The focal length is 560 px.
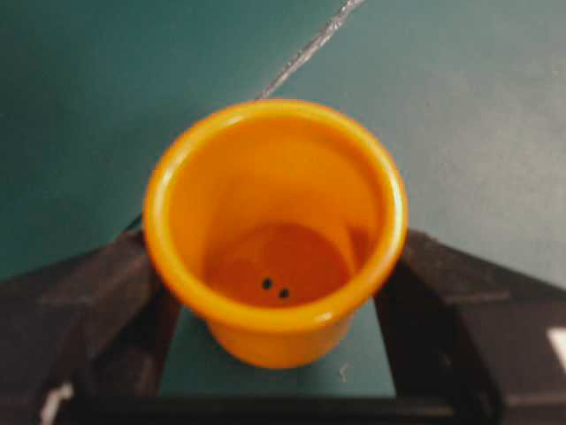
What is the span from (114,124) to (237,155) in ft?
0.25

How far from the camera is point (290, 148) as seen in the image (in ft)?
0.46

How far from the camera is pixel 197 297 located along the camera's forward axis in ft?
0.36

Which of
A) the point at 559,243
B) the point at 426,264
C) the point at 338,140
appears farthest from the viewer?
the point at 559,243

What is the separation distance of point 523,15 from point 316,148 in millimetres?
132

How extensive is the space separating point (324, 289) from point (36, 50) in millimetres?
150

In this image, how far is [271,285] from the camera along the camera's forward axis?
6.37 inches

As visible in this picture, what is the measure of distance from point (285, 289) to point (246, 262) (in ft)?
0.04

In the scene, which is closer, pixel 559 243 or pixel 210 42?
pixel 559 243

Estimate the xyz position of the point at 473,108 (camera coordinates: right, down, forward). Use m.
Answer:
(0.069, -0.035, 0.194)

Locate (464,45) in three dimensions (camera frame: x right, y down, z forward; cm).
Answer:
(7.2, -6.1, 21.0)

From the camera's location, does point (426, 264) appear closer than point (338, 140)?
Yes

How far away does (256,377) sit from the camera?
5.81 inches

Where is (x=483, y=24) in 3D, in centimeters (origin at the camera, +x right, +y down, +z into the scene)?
(8.1, -7.1, 21.6)

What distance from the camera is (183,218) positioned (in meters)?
0.13

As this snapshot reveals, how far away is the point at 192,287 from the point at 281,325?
1.9 centimetres

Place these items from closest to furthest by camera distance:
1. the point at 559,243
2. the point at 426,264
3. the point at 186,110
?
the point at 426,264
the point at 559,243
the point at 186,110

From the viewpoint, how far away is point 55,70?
0.701 feet

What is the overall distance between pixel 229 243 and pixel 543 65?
134 millimetres

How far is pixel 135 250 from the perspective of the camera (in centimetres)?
11.5

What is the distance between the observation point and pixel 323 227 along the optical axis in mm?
159

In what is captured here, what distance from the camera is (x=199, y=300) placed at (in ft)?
0.36

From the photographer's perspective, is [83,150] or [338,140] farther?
[83,150]
